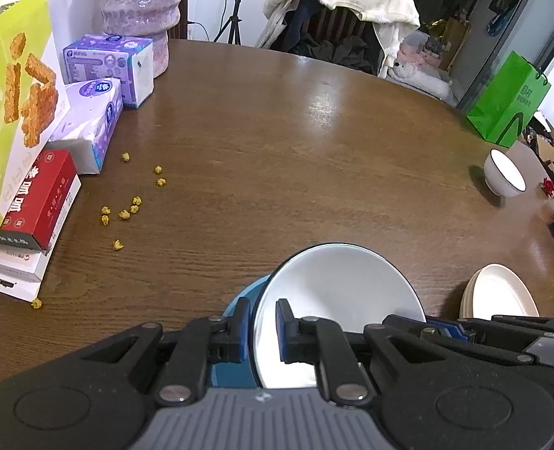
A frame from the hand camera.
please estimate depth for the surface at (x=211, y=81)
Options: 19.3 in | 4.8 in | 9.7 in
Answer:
19.3 in
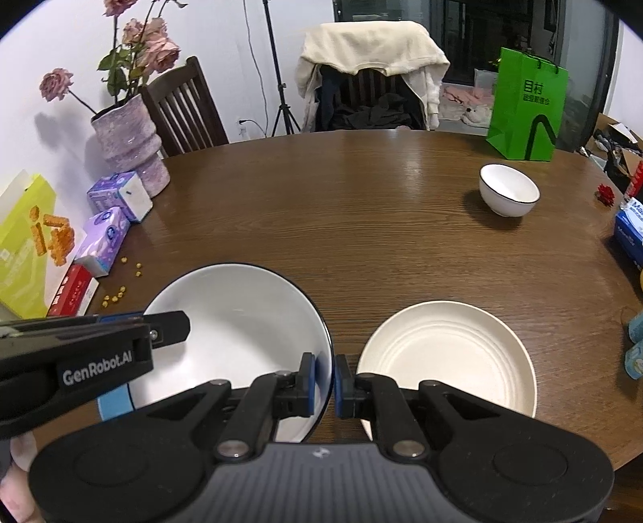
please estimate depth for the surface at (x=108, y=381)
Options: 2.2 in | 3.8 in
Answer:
3.8 in
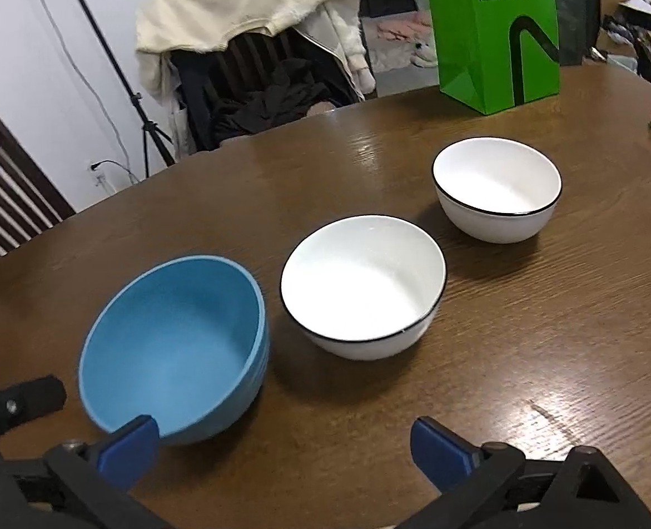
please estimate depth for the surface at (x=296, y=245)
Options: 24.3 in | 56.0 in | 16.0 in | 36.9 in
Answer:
16.0 in
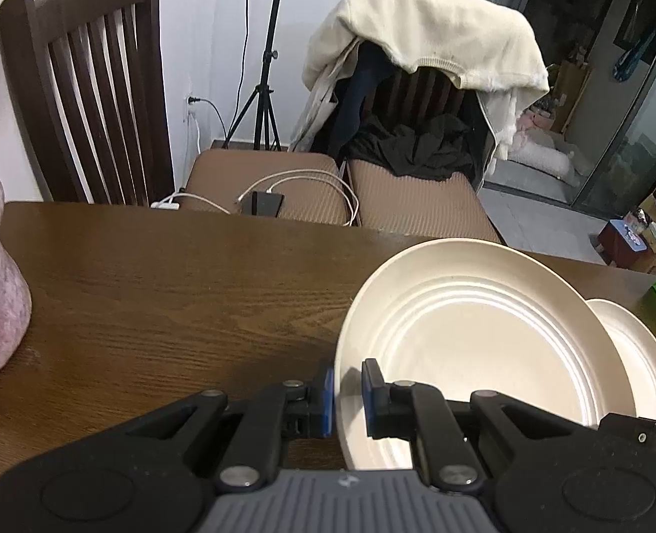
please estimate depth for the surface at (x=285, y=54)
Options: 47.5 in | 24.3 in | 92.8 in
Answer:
47.5 in
